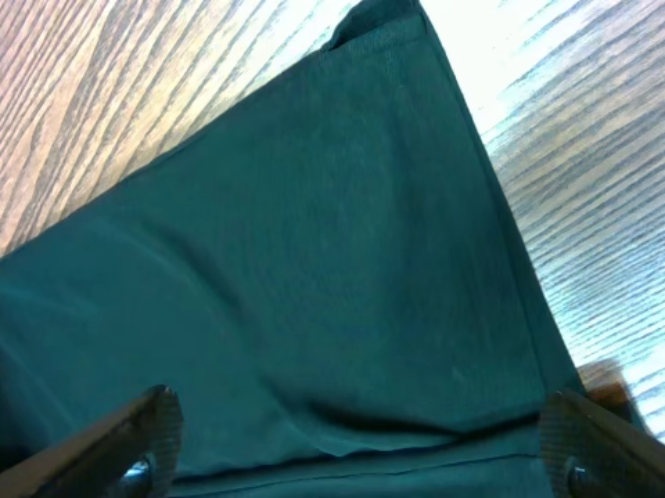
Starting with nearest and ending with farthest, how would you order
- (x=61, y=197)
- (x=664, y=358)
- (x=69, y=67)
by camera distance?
1. (x=664, y=358)
2. (x=69, y=67)
3. (x=61, y=197)

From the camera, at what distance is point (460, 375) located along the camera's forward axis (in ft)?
0.738

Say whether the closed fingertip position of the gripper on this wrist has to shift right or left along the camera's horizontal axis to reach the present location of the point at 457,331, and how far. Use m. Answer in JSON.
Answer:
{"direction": "right", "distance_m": 0.056}

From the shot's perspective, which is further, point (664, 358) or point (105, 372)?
point (105, 372)

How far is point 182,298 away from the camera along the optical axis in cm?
27.1

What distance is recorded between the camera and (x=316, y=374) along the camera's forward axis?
255 mm

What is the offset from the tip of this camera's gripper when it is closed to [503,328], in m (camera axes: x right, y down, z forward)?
(0.076, 0.003, 0.114)

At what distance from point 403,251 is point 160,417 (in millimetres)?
146

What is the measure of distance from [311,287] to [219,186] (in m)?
0.071

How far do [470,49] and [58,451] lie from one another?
0.182 m

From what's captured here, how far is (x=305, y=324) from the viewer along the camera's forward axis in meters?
0.247

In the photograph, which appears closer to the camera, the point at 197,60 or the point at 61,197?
the point at 197,60

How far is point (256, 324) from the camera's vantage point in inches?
10.16

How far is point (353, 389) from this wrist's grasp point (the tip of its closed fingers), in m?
0.161

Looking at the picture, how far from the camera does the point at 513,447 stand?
0.227m

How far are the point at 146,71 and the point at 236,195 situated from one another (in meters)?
0.077

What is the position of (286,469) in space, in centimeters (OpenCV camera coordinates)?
(-2.9, 14.0, 28.7)

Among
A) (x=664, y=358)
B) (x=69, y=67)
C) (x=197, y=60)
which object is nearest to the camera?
(x=664, y=358)

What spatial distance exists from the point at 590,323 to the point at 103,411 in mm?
325

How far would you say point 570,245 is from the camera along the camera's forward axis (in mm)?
187

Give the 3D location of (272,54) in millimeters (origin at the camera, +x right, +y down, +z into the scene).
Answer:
(-27, -89, 206)

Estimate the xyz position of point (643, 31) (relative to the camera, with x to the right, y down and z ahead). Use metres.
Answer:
(0.113, -0.079, 0.154)

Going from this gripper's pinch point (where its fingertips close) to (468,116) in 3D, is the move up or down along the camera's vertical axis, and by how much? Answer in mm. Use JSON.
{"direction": "up", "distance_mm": 90}

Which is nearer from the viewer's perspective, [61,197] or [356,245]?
[356,245]

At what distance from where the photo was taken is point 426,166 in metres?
0.197

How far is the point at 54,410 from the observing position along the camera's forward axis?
35.5 cm

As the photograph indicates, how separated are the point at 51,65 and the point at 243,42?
0.389 ft
